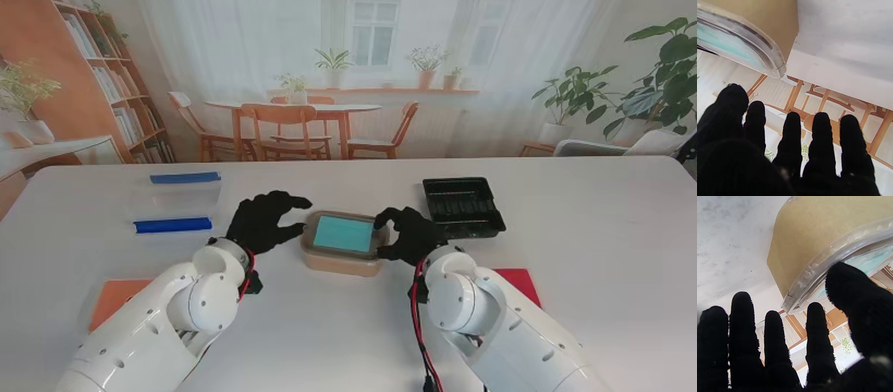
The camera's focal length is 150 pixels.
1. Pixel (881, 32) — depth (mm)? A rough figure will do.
145 mm
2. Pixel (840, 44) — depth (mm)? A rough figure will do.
186 mm
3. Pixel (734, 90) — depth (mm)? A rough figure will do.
94 mm
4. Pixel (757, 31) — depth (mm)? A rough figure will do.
113 mm
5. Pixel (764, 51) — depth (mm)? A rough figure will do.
127 mm
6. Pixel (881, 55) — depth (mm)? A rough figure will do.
177 mm
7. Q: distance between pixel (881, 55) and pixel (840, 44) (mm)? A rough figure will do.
47 mm
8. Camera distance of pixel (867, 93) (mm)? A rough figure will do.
297 mm
